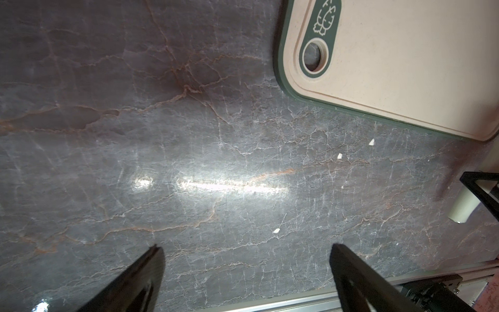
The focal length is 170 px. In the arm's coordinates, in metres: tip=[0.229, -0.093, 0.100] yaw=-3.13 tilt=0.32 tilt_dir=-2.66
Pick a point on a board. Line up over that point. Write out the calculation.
Board: pixel (405, 67)
Where the gripper would land: (222, 177)
Offset right in the image ≈ 0.204 m
Offset up in the image ≈ 0.101 m
Image right, in the arm's axes = (cos(yaw), sin(yaw)) = (cos(-3.13), sin(-3.13)) = (-1.000, -0.012)
Image up, in the arm's axes = (-sin(yaw), cos(yaw)) = (0.012, -1.000)
Move = offset right · image right + offset up · image up = 0.204 · (-1.000, -0.012) + 0.101 · (0.012, -1.000) = (-0.203, -0.103) m
Target = tip + move = (0.229, -0.093) + (-0.203, -0.103) = (0.026, -0.196) m
Distance to move = √((-0.203)² + (-0.103)²) = 0.228 m
Lined up to begin with (within 0.02 m)? 0.228 ≥ 0.02, so no
